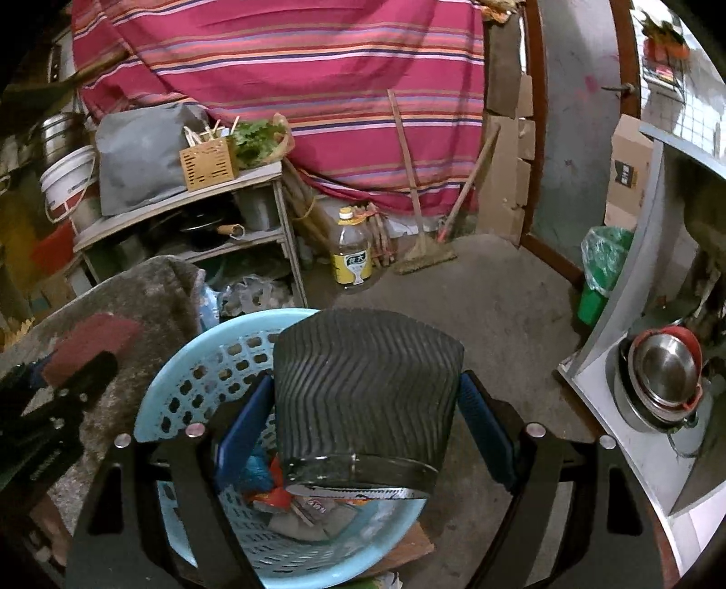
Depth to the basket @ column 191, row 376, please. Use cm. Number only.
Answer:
23.3
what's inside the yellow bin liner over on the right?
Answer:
the bin liner on the right is green, not yellow, and you can't see what's inside it.
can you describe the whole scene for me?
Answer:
it's a cluttered indoor space with a bare grey floor, a striped cloth hung across the back and a shelf of household stuff on the left. robot arms reach in from the near side, over a round plastic basket with some wrappers in it. on the right there's a metal-edged shelf with pots and bowls, near an open doorway.
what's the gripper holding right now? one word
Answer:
cup
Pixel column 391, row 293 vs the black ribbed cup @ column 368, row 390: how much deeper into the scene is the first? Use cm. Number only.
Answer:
102.9
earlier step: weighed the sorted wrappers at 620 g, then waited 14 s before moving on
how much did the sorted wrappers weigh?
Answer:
620 g
